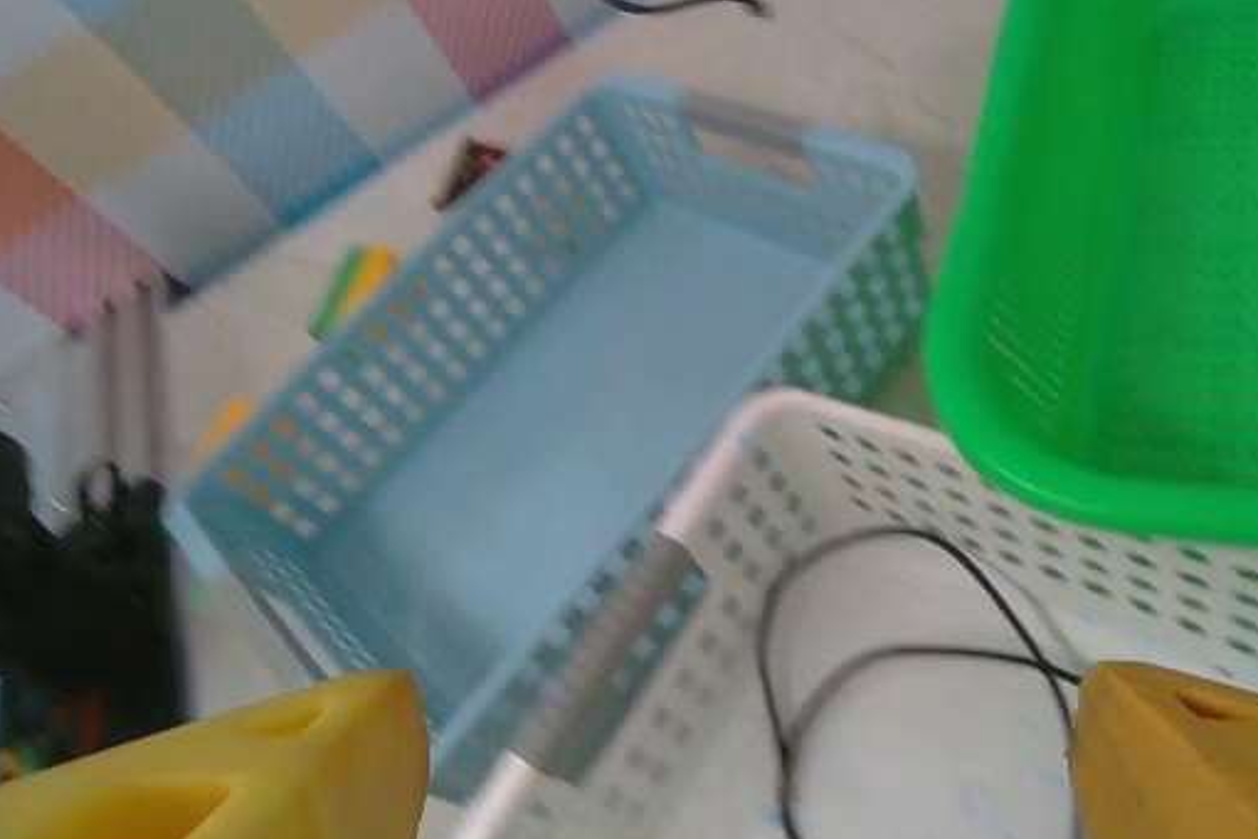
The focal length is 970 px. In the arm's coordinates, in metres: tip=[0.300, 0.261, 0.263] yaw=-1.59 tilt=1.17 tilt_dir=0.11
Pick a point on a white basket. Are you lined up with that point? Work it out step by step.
White basket: at (936, 795)
Going straight down, the gripper lands: below the picture
Gap right in the picture ≈ -0.012 m
Gap up in the picture ≈ 0.058 m
Picture right, in the arm's axes = (cos(yaw), sin(yaw)) = (cos(-1.59), sin(-1.59)) = (-0.019, -1.000)
Picture up, in the arm's axes = (-sin(yaw), cos(yaw)) = (1.000, -0.019)
Move = gap right × picture right + gap up × picture up = -0.012 × (-0.019, -1.000) + 0.058 × (1.000, -0.019) = (0.058, 0.011) m
Goal = tip + move = (0.300, 0.261) + (0.058, 0.011) = (0.358, 0.272) m
Length of the move = √(0.058² + 0.011²) = 0.059 m
Lined up (within 0.02 m)? 0.059 ≥ 0.02, so no
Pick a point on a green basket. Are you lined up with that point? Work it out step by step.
Green basket: at (1222, 317)
Going straight down, the gripper lands: below the picture
Gap right in the picture ≈ 0.125 m
Gap up in the picture ≈ 0.220 m
Picture right, in the arm's axes = (cos(yaw), sin(yaw)) = (cos(-1.59), sin(-1.59)) = (-0.019, -1.000)
Picture up, in the arm's axes = (-sin(yaw), cos(yaw)) = (1.000, -0.019)
Move = gap right × picture right + gap up × picture up = 0.125 × (-0.019, -1.000) + 0.220 × (1.000, -0.019) = (0.218, -0.129) m
Goal = tip + move = (0.300, 0.261) + (0.218, -0.129) = (0.518, 0.132) m
Length of the move = √(0.218² + (-0.129)²) = 0.253 m
Lined up (within 0.02 m)? 0.253 ≥ 0.02, so no
